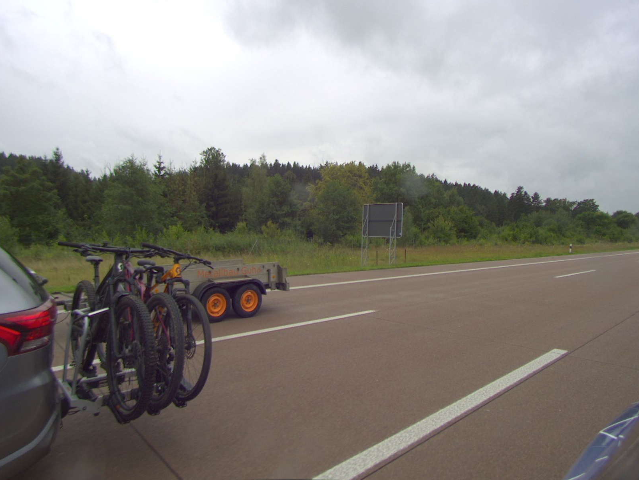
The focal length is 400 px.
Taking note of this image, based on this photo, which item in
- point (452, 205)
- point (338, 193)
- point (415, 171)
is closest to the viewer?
point (338, 193)

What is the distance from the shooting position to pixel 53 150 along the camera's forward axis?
5984 cm

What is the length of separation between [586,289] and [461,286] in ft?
11.3

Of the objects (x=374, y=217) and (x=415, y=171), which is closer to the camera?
(x=374, y=217)

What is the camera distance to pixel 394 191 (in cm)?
6216

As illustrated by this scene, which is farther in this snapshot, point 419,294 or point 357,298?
point 419,294

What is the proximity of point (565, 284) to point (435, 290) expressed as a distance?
4877 mm

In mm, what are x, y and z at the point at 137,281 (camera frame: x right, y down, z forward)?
(-1066, 236, 2263)

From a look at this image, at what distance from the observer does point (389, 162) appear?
6645cm

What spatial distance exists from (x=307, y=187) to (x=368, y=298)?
4879 cm

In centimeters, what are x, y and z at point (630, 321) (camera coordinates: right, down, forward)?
(560, 140, 756)

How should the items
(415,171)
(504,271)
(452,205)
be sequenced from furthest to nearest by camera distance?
(452,205), (415,171), (504,271)

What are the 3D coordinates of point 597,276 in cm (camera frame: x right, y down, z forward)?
(1092, 137, 1638)

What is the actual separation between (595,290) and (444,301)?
5465 mm

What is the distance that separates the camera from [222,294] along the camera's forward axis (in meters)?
7.12

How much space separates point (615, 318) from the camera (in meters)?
7.81

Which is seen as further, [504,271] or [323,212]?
[323,212]

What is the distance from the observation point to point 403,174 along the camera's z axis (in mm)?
62940

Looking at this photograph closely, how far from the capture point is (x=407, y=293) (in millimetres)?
10779

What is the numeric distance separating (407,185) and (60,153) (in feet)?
182

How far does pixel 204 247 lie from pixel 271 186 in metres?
16.9

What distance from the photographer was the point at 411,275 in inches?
627

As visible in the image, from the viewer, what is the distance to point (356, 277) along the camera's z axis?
15.2m
